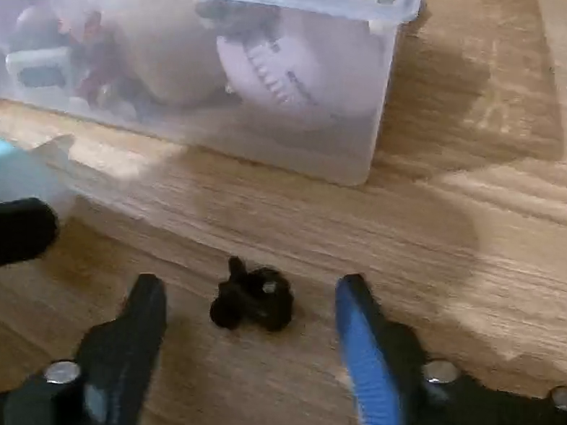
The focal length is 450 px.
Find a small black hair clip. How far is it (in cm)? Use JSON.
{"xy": [250, 296], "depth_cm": 11.8}
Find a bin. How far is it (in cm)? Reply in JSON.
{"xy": [182, 43], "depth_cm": 12.8}
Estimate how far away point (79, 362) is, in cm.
7.7
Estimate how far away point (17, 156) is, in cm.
13.7
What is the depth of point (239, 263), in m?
0.128
